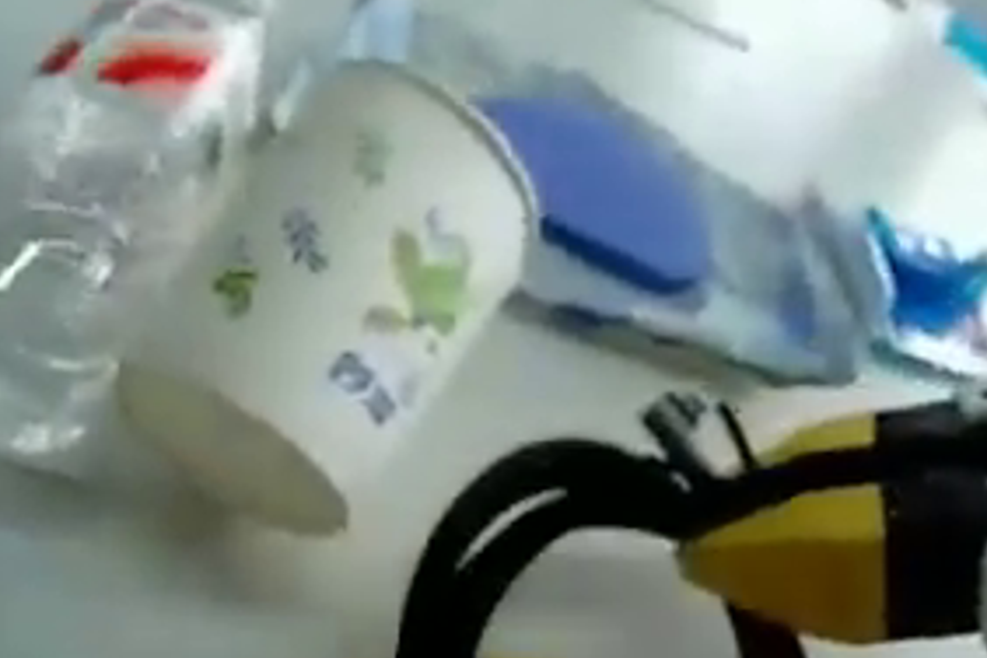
If you pull the paper cup at [323, 313] toward the centre of the photo, on which side of it are you, right or left? Answer: right
Which half of the picture would contain the plastic bottle at [68, 215], right or left, after a flip that keeps the top and bottom edges where they are? Answer: right
